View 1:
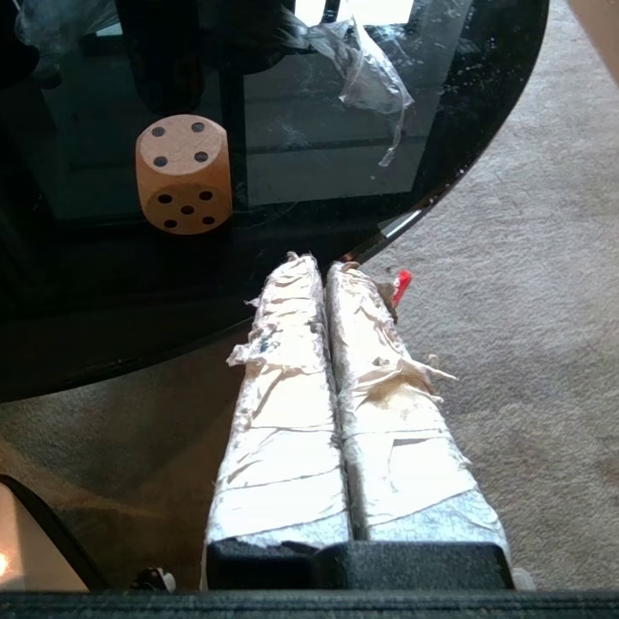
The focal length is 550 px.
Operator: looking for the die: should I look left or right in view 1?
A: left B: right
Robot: A
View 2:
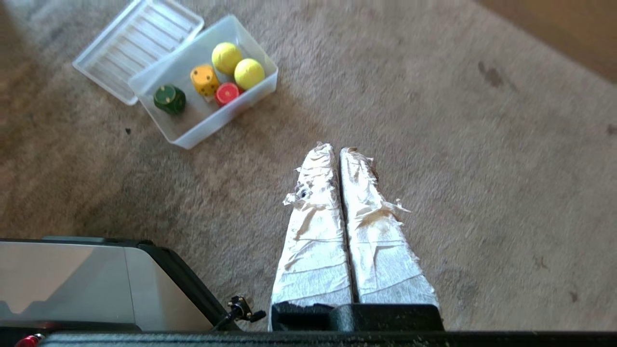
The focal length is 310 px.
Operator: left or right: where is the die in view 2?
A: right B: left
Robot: B
